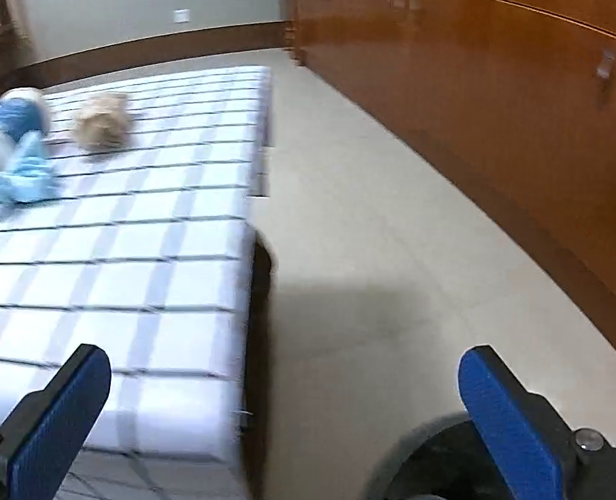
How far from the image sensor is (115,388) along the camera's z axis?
6.25 inches

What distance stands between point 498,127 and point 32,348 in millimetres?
1026

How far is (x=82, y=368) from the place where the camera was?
3.57 inches

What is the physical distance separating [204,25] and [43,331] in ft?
8.917

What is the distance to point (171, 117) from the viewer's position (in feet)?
1.322

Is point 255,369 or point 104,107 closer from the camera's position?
point 104,107

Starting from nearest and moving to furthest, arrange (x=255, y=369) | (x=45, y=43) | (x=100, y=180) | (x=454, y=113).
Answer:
(x=100, y=180), (x=255, y=369), (x=454, y=113), (x=45, y=43)

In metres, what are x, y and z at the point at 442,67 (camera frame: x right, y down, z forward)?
(0.389, -0.509, 1.057)

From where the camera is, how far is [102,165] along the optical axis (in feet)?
1.063

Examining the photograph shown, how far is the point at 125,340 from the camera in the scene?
18.0 cm

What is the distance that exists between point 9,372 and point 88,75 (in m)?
2.796

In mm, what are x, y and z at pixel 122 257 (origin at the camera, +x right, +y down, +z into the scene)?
(-108, 5, 227)

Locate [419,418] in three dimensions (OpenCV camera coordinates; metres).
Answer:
(0.182, 0.275, 0.623)

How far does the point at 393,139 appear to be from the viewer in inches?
56.59

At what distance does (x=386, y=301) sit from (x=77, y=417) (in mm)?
779

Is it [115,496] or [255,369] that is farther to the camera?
[255,369]

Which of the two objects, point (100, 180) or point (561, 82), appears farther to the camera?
point (561, 82)

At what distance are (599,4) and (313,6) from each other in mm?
1575

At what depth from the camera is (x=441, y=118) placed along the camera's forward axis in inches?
44.88

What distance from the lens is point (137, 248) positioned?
23.3 centimetres

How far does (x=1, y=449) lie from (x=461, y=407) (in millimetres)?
696

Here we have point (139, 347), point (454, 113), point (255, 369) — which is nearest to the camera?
point (139, 347)

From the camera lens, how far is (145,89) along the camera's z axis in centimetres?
49.7
